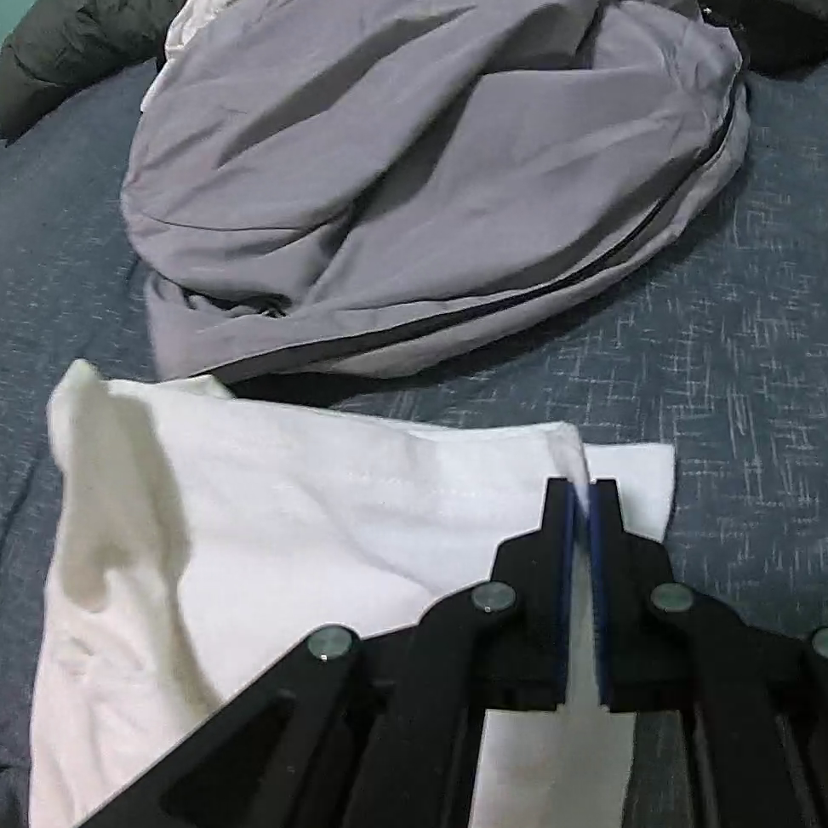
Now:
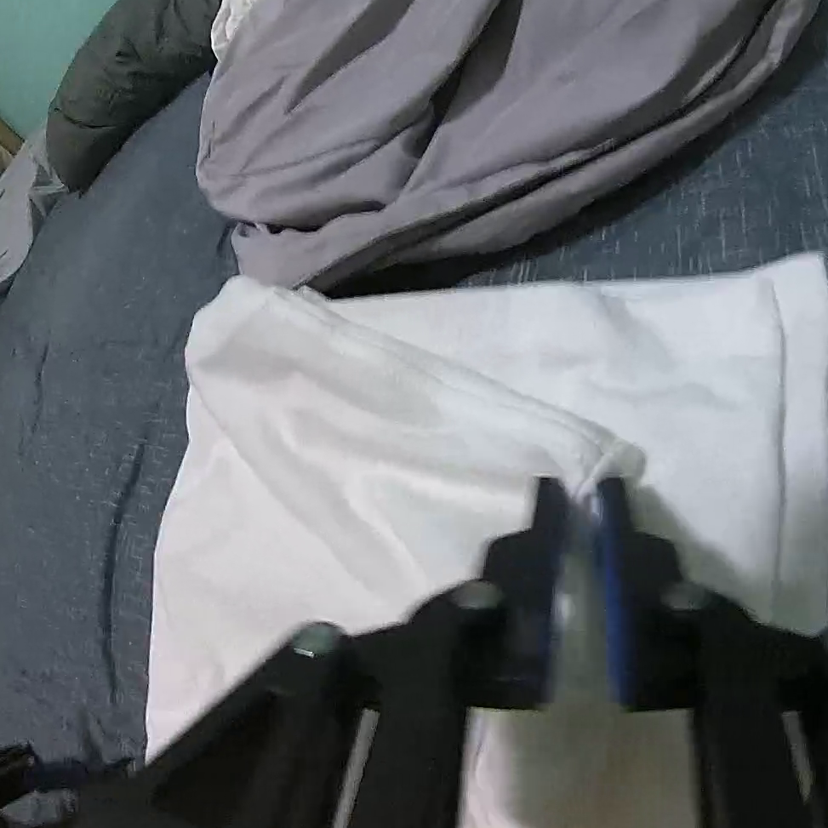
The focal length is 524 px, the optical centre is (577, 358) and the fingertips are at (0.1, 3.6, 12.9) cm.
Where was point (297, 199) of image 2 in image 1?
[211, 270]
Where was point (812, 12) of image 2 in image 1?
[726, 181]
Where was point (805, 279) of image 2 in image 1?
[654, 463]
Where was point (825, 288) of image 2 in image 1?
[667, 474]
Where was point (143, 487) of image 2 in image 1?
[32, 508]
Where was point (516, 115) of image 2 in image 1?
[427, 238]
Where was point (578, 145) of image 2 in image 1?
[475, 291]
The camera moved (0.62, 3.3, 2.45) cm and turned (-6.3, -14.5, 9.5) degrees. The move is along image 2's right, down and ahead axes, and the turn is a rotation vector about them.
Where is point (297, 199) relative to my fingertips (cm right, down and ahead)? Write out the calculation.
In image 1: (211, 270)
Lens distortion: too large to triangulate
Estimated depth ≈ 21.1 cm
Right of the camera ≈ -13.1 cm
Down from the camera ≈ -7.4 cm
From the fingertips = (right, down, depth) − fingertips = (-13.1, -7.4, 21.1) − (0.1, 3.6, 12.9) = (-13.2, -11.0, 8.2) cm
Between the fingers? no
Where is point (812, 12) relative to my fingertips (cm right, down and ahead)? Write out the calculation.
In image 1: (726, 181)
Lens distortion: too large to triangulate
Estimated depth ≈ 20.0 cm
Right of the camera ≈ 11.7 cm
Down from the camera ≈ -17.3 cm
From the fingertips = (right, down, depth) − fingertips = (11.7, -17.3, 20.0) − (0.1, 3.6, 12.9) = (11.6, -20.9, 7.1) cm
Between the fingers? no
